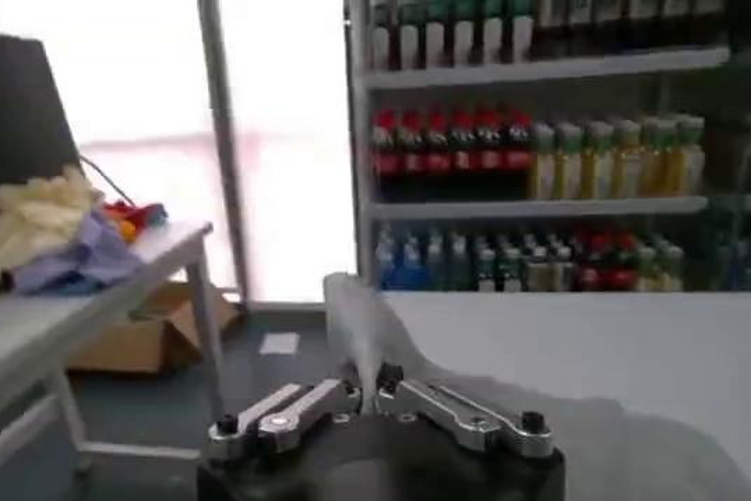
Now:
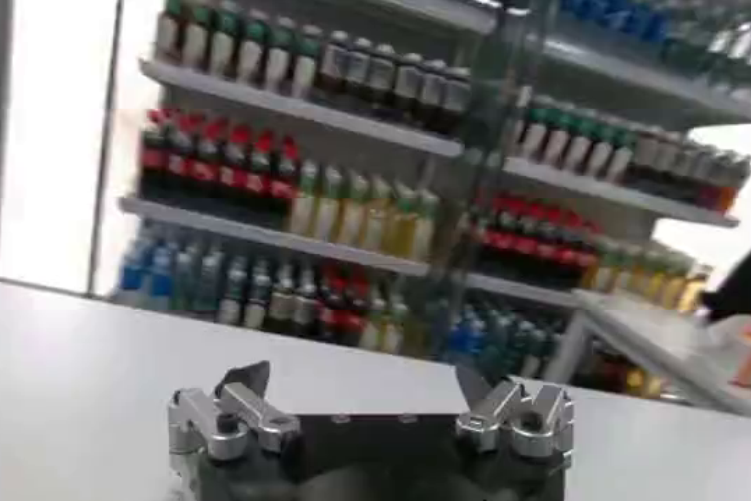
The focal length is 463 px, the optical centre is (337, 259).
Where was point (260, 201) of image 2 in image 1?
[499, 176]
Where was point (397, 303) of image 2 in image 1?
[667, 247]
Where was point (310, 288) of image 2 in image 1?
[566, 251]
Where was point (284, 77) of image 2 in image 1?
[502, 45]
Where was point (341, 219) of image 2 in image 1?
[589, 172]
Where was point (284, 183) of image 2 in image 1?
[520, 151]
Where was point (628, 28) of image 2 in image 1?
out of view
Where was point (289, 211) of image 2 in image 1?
[531, 178]
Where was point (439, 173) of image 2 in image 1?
[678, 95]
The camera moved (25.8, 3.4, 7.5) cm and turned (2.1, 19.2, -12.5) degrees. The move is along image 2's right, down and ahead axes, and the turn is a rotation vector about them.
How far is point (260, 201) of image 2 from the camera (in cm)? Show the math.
Same point in image 1: (499, 176)
Lens distortion: small
With the camera's turn undone = (499, 176) rotated by (-2.1, -19.2, 12.5) degrees = (350, 216)
Parallax in x = 350 − 260 = 90 px
Pixels from centre = 350 − 337 = 13 px
Depth = (focal length × move right − pixels from centre × move ahead) / parallax = (463 × 25.8 − 13 × 7.5) / 90 = (11945.4 − 97.5) / 90 = 11847.9 / 90 = 131.6 cm
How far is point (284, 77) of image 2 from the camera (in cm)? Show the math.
Same point in image 1: (502, 45)
Lens distortion: small
With the camera's turn undone = (502, 45) rotated by (-2.1, -19.2, 12.5) degrees = (377, 101)
Parallax in x = 377 − 284 = 93 px
Pixels from centre = 377 − 337 = 40 px
Depth = (focal length × move right − pixels from centre × move ahead) / parallax = (463 × 25.8 − 40 × 7.5) / 93 = (11945.4 − 300) / 93 = 11645.4 / 93 = 125.2 cm
